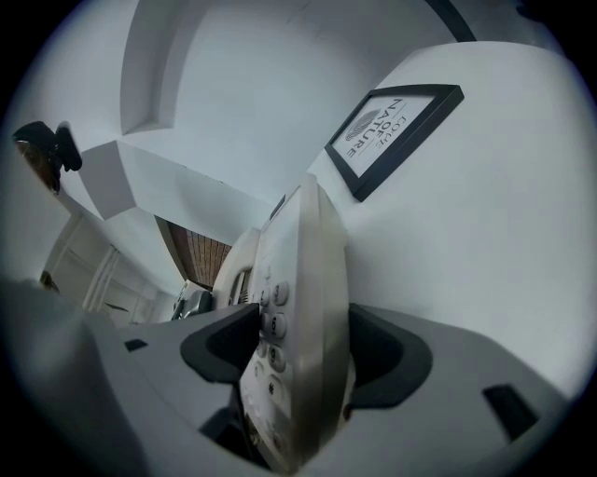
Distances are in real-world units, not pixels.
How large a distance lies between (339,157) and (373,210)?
0.372 ft

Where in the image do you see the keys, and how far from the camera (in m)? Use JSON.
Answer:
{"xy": [272, 325], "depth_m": 0.076}

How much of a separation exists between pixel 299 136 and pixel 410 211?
1.084ft

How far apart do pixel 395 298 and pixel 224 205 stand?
1.841 feet

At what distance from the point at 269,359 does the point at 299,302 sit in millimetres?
48

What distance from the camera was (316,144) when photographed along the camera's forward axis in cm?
33.1

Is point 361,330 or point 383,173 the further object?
point 383,173

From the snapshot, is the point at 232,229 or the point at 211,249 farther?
the point at 211,249

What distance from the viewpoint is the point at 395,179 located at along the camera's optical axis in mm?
111

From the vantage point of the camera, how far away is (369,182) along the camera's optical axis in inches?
4.95

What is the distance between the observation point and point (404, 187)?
0.329 ft

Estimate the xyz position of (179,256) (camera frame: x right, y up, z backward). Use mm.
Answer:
(-1340, -239, -1285)

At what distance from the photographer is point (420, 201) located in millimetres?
85

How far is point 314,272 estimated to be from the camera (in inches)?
3.01

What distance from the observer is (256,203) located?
1.579 ft

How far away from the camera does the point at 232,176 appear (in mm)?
400

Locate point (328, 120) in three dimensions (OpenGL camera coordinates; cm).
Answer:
(6.8, 27.6, -28.4)

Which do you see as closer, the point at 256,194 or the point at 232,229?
the point at 256,194
